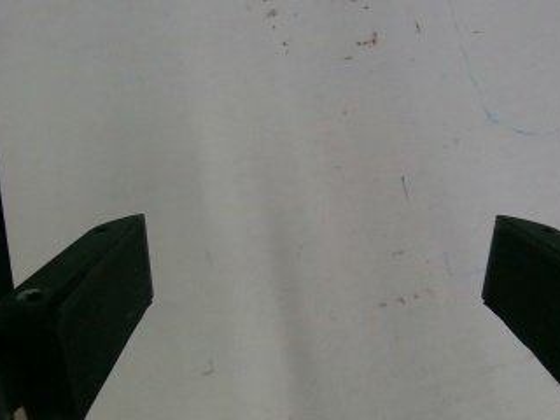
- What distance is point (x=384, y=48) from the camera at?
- ~242 millimeters
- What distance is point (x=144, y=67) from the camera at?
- ~236 millimeters
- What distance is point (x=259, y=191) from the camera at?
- ~228 millimeters
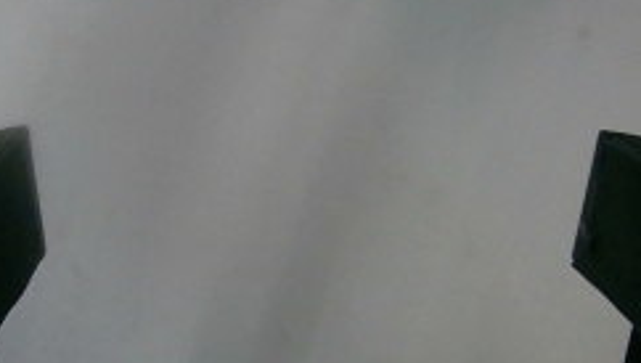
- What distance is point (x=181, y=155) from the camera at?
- ~201 millimeters
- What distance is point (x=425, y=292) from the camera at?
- ~209 millimeters
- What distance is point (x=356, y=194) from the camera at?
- ~207 millimeters
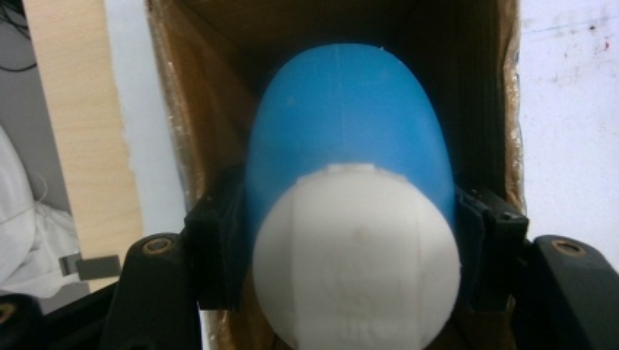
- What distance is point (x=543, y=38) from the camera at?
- ~229 millimeters
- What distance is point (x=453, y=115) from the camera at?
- ~108 millimeters
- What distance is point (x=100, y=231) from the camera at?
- ~300 millimeters
